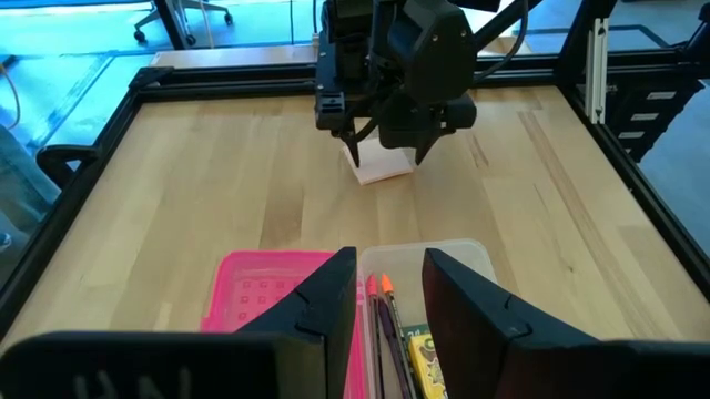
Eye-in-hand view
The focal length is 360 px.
Quick one: fingertip distance to the red cap at (x=371, y=287)? Measure in cm. Answer: 26.9
